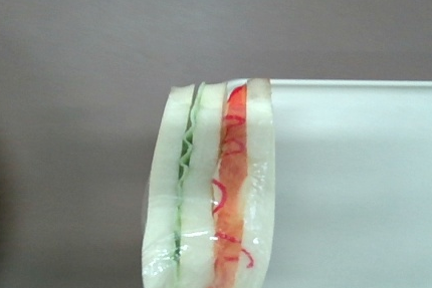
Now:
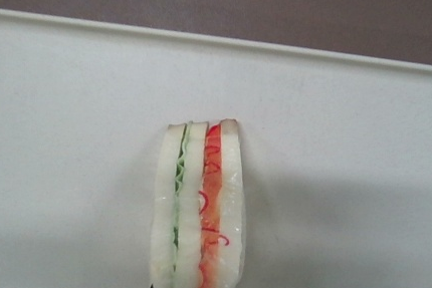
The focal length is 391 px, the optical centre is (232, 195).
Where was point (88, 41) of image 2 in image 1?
[326, 94]
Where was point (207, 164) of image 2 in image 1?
moved
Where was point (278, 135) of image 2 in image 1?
out of view
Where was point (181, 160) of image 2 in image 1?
moved
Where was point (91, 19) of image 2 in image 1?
[328, 75]
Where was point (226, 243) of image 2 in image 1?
moved
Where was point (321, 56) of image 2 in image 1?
out of view
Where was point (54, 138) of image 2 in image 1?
[294, 180]
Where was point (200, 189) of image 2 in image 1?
moved
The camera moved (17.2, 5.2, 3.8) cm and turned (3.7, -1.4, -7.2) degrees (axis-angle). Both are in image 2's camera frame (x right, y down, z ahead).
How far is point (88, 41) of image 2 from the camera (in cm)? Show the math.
Same point in image 1: (326, 94)
Lens distortion: small
With the camera's turn undone = (326, 94) rotated by (-3.7, 1.4, 7.2) degrees = (345, 133)
Parallax in x = 345 − 88 = 257 px
Pixels from centre = 345 − 232 = 113 px
Depth = (focal length × move right − pixels from centre × move ahead) / parallax = (391 × 17.2 − 113 × 3.8) / 257 = (6725.2 − 429.4) / 257 = 6295.8 / 257 = 24.5 cm
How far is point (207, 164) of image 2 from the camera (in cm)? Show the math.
Same point in image 1: it moved, so can't triangulate
Depth ≈ 22.1 cm
